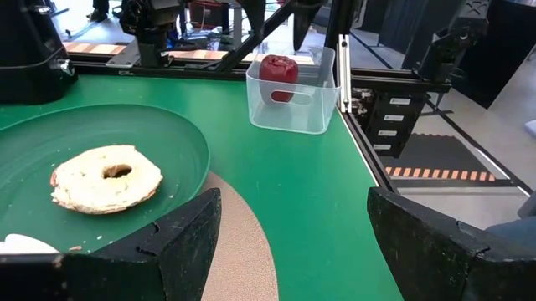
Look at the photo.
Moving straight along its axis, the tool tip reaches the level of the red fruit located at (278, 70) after 354 mm.
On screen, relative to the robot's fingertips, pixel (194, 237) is lower.
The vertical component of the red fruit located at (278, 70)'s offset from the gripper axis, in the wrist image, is 32 mm up.
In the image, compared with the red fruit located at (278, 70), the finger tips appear lower.
